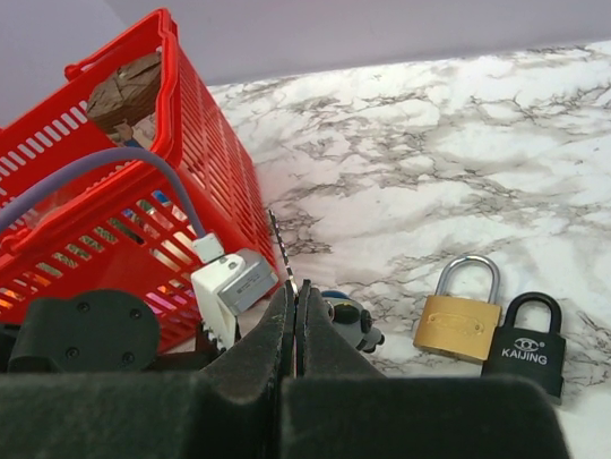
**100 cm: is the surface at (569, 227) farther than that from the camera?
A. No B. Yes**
A.

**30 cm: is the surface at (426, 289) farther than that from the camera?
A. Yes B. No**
A.

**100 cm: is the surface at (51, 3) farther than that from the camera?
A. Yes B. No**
B.

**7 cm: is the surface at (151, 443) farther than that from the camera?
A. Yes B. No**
B.

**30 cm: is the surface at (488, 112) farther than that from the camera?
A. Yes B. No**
A.

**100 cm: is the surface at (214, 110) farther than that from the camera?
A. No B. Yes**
A.

